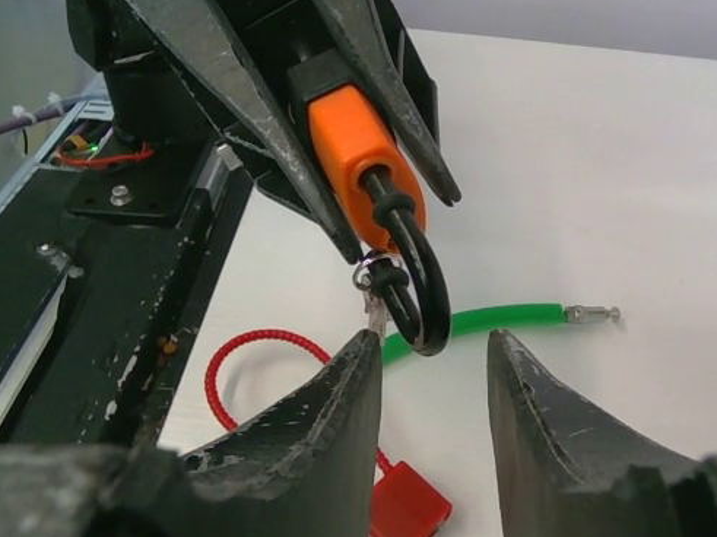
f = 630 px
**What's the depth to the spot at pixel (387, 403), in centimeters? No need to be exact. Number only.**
32

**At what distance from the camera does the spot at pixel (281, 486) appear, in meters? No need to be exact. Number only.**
0.06

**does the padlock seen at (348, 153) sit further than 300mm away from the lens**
nope

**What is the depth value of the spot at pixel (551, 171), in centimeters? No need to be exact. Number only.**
47

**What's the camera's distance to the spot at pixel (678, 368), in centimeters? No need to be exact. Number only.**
34

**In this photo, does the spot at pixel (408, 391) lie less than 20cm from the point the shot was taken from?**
nope

